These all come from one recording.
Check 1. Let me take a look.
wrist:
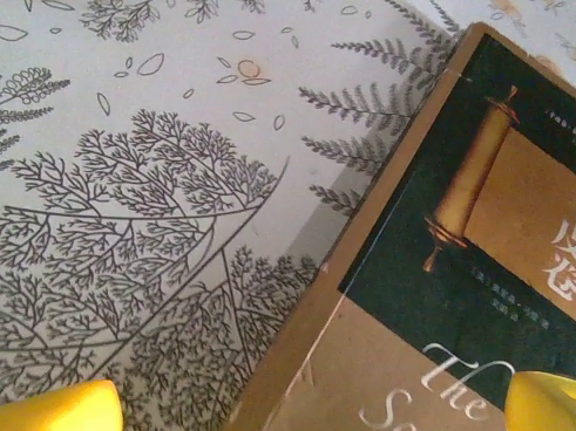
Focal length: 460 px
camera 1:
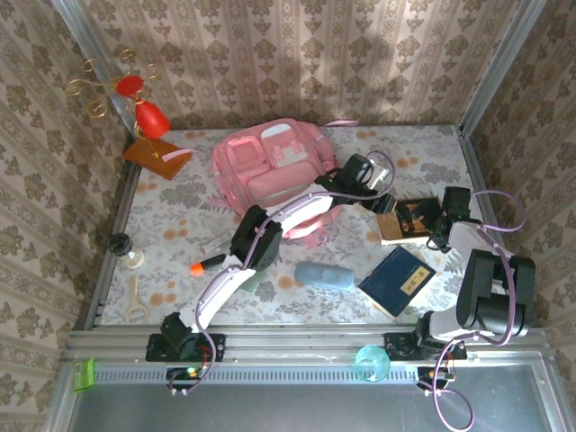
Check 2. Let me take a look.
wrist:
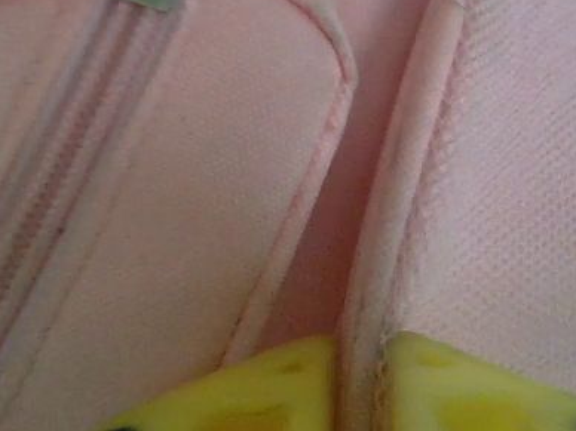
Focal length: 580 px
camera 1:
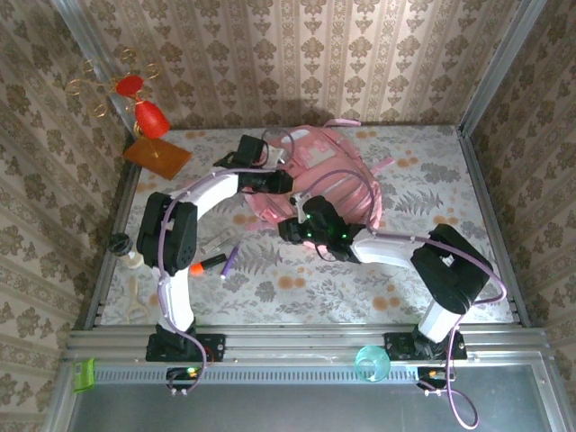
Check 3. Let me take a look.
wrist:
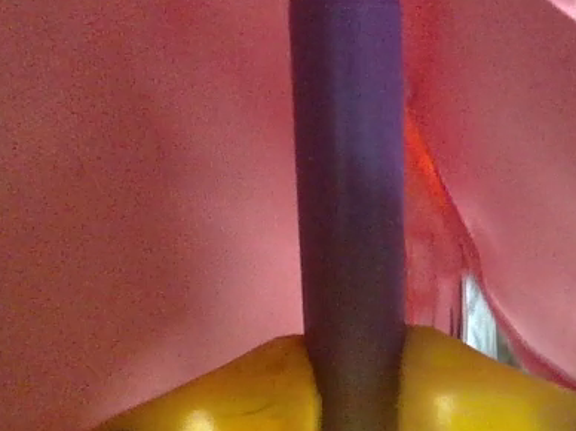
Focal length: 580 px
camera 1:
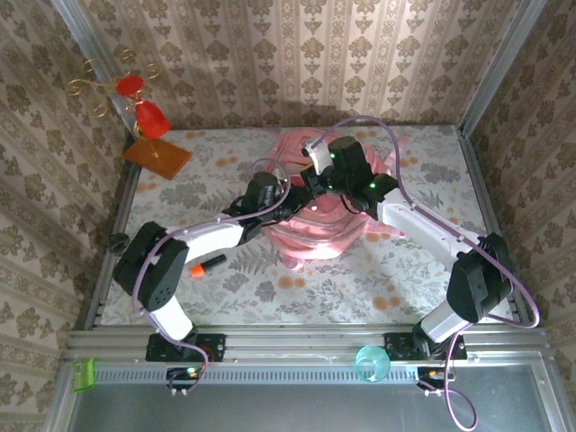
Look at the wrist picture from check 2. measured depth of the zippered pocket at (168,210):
9.1 centimetres
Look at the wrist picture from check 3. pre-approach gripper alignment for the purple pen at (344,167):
0.2 centimetres to the left; 3.4 centimetres up
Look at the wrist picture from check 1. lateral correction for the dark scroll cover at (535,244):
right
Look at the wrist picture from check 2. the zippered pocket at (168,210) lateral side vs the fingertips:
left
